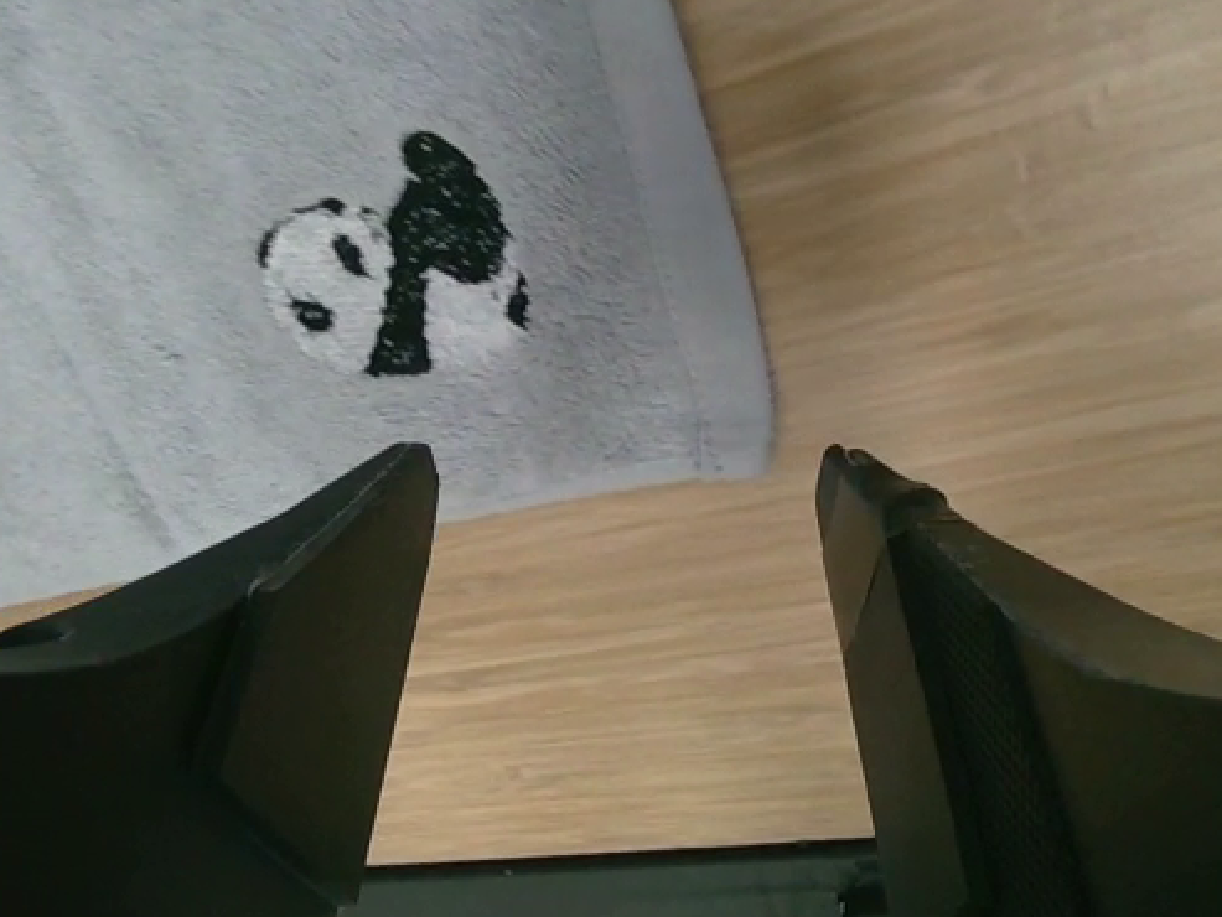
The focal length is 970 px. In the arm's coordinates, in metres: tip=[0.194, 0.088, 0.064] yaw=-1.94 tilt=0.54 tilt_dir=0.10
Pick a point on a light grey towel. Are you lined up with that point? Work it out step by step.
Light grey towel: pixel (276, 142)
Where the gripper would land: (696, 343)
Gap right in the picture ≈ -0.089 m
Gap up in the picture ≈ 0.036 m
Picture right, in the arm's axes = (cos(yaw), sin(yaw)) = (cos(-1.94), sin(-1.94)) = (-0.361, -0.933)
Picture up, in the arm's axes = (-sin(yaw), cos(yaw)) = (0.933, -0.361)
Move = gap right · picture right + gap up · picture up = -0.089 · (-0.361, -0.933) + 0.036 · (0.933, -0.361) = (0.066, 0.070) m
New position = tip + move = (0.194, 0.088) + (0.066, 0.070) = (0.260, 0.158) m
Distance to move = √(0.066² + 0.070²) = 0.096 m
Lined up (within 0.02 m)? 0.096 ≥ 0.02, so no
